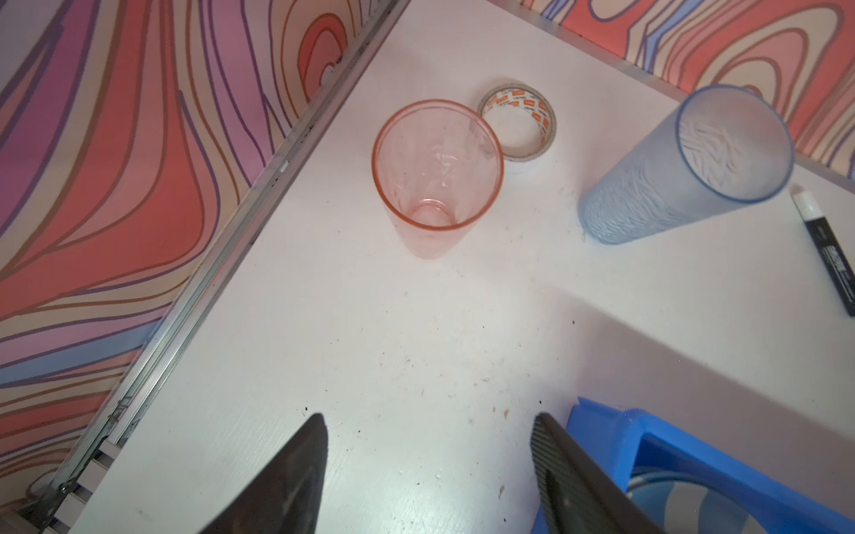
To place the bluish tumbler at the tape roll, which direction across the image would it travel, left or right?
Left.

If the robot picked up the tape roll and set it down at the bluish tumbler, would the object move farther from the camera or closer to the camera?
Closer.

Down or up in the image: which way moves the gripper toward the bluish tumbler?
Up.

